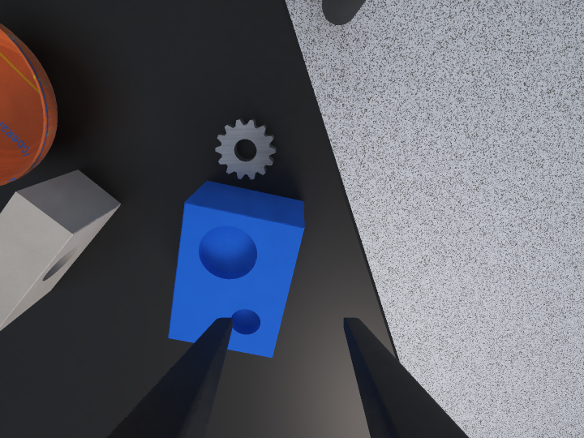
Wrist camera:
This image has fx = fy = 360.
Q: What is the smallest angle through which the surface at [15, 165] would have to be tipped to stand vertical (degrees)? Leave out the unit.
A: 37
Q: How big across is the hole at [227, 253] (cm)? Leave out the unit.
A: 3
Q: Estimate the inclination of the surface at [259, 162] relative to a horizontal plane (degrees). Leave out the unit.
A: 0
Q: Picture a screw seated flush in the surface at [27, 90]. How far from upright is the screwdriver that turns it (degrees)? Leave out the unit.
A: 0
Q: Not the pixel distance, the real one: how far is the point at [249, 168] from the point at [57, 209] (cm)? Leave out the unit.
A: 10
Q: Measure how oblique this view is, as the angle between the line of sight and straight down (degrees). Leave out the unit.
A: 20
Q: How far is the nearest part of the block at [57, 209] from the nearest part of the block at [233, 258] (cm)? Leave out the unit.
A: 5
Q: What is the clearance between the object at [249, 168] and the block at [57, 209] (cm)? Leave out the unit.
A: 7
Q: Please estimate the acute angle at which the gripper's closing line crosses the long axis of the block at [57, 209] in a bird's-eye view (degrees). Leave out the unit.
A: 47
